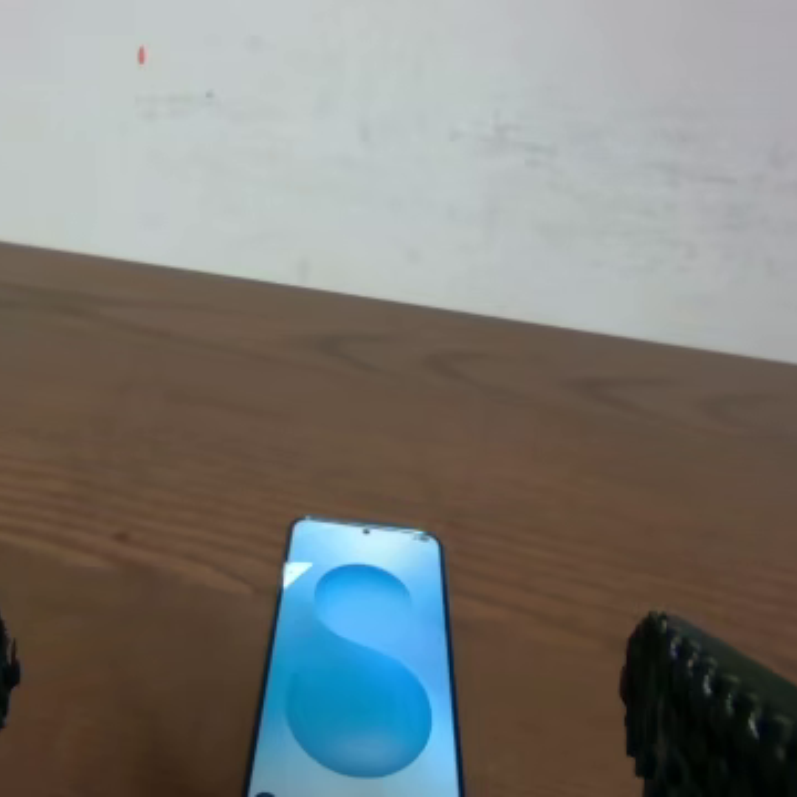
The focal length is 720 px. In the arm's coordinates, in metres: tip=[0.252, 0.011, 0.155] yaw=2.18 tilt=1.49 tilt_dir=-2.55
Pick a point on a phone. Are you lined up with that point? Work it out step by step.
Phone: pixel (359, 727)
Where the gripper would land, going straight down: below the image
Offset right in the image ≈ 0.036 m
Offset up in the image ≈ 0.100 m
Image right, in the arm's axes = (cos(yaw), sin(yaw)) = (cos(2.18), sin(2.18)) = (-0.572, 0.820)
Image up, in the arm's axes = (-sin(yaw), cos(yaw)) = (-0.820, -0.572)
Move = offset right * image right + offset up * image up = 0.036 * (-0.572, 0.820) + 0.100 * (-0.820, -0.572) = (-0.103, -0.028) m
Goal = tip + move = (0.252, 0.011) + (-0.103, -0.028) = (0.149, -0.017) m
Length of the move = sqrt((-0.103)^2 + (-0.028)^2) = 0.107 m
Lined up (within 0.02 m)? 0.107 >= 0.02, so no
